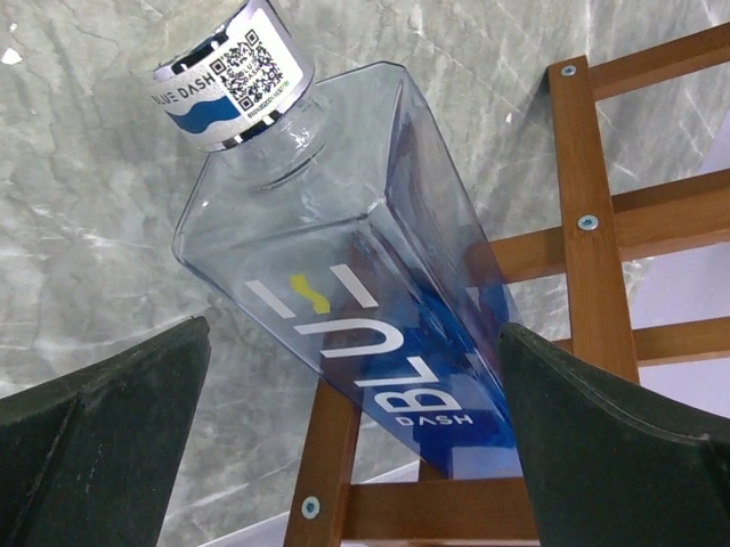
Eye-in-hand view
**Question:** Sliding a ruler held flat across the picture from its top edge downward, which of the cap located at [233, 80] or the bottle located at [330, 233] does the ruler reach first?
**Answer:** The cap

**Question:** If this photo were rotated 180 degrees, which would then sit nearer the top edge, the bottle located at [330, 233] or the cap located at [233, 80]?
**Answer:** The bottle

